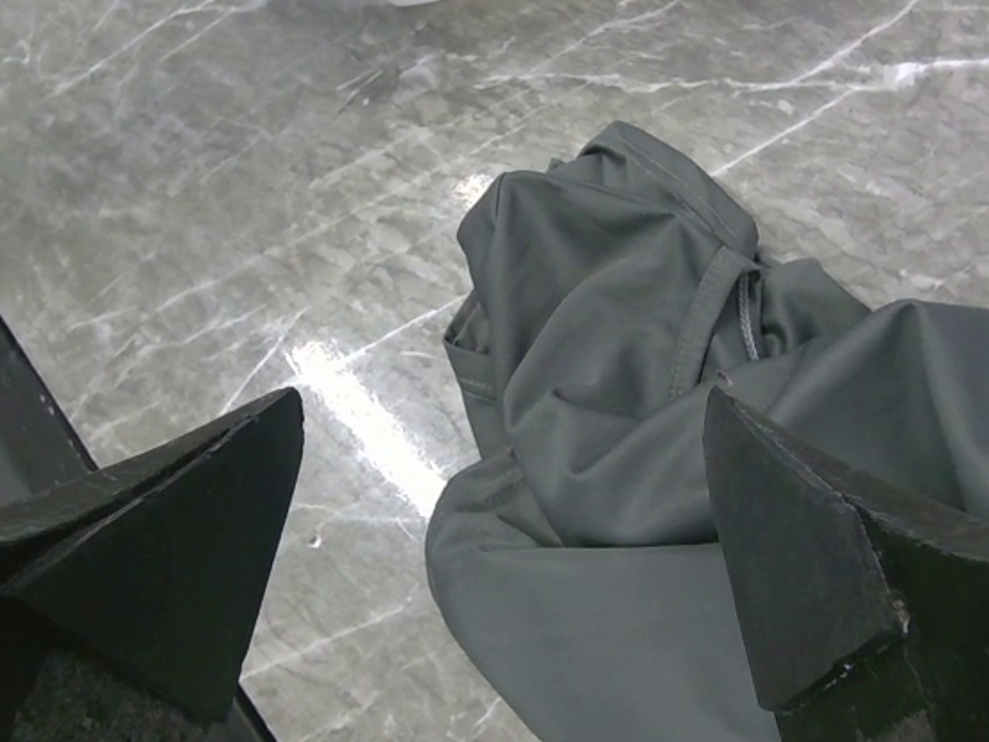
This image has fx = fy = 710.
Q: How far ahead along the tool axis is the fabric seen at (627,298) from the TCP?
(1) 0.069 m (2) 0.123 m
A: 2
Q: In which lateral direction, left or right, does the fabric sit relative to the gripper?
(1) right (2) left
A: 1
